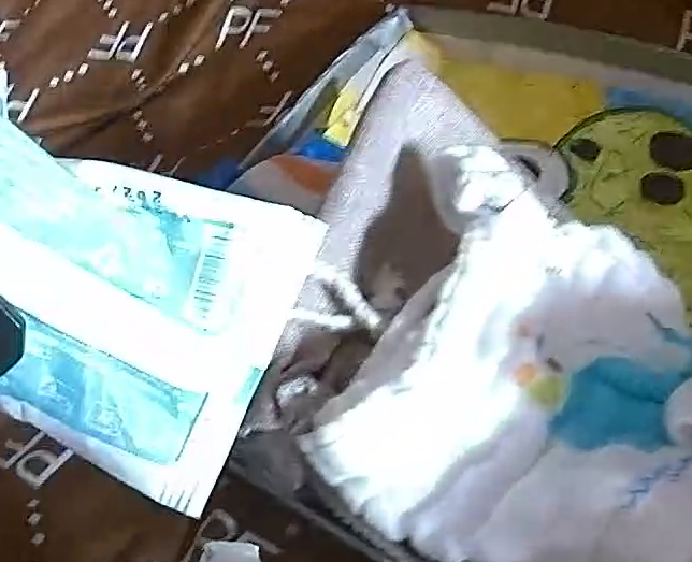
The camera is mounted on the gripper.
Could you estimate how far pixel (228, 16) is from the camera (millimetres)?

446 mm

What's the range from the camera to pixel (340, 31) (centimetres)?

43 cm

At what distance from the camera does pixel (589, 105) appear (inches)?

14 in

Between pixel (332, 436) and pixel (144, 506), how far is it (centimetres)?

11 cm

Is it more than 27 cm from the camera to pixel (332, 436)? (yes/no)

No

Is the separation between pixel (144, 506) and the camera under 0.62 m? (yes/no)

Yes

